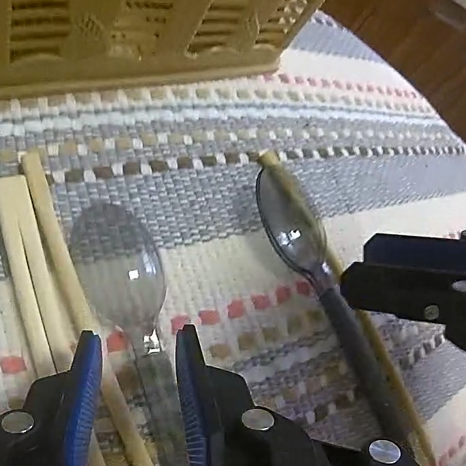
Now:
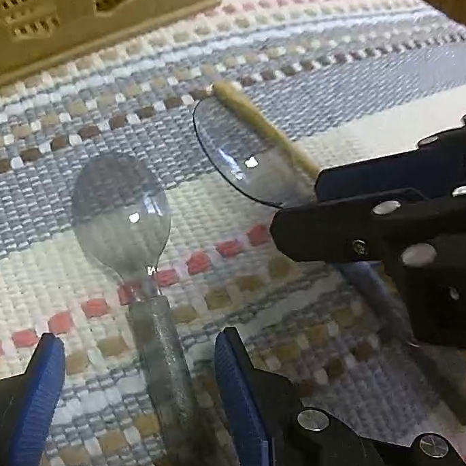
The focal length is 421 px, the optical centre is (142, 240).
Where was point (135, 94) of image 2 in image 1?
[200, 139]
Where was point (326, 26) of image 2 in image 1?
[356, 117]
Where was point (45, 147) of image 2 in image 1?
[117, 169]
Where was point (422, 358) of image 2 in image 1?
[382, 415]
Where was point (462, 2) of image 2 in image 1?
[452, 98]
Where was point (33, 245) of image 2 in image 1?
[98, 263]
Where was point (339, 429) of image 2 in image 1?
on the gripper
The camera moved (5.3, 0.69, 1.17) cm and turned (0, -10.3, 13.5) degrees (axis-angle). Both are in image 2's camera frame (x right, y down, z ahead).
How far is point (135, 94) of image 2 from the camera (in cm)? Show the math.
Same point in image 1: (200, 139)
Lens distortion: too large to triangulate
Estimated depth ≈ 17.6 cm
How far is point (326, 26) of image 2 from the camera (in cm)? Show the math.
Same point in image 1: (356, 117)
Lens distortion: too large to triangulate
Estimated depth ≈ 20.4 cm
